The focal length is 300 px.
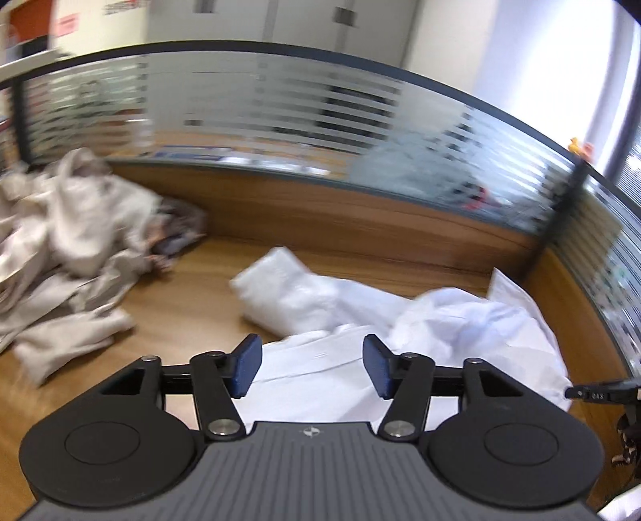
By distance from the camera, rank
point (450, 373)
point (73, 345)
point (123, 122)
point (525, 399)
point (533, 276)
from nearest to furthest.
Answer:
1. point (525, 399)
2. point (450, 373)
3. point (73, 345)
4. point (123, 122)
5. point (533, 276)

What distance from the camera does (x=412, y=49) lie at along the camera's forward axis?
1489 millimetres

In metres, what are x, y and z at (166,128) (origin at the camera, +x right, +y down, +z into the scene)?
(-0.250, -0.242, 0.417)

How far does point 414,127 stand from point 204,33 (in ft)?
5.980

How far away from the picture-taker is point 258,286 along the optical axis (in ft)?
1.271

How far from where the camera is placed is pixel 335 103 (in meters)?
0.409

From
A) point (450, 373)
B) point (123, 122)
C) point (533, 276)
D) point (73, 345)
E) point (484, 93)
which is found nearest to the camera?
point (450, 373)

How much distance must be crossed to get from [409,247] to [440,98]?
302 millimetres

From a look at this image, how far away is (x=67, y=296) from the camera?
0.336 m

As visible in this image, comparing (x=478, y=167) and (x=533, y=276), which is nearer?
(x=478, y=167)

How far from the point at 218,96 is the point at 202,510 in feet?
1.607

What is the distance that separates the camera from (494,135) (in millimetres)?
437

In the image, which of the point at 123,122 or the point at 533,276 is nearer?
the point at 123,122

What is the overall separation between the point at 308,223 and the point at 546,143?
0.533 m

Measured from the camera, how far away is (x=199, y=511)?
36mm

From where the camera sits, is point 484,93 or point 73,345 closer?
point 73,345

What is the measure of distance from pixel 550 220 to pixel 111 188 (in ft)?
3.119

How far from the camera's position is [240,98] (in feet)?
1.294

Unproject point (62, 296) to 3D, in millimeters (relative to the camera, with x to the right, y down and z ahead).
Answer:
(-382, 38, 331)

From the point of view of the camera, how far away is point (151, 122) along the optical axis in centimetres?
40.6

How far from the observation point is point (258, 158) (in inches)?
18.48

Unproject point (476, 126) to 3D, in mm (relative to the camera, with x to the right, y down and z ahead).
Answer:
(292, -261, 430)

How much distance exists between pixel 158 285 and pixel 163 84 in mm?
336
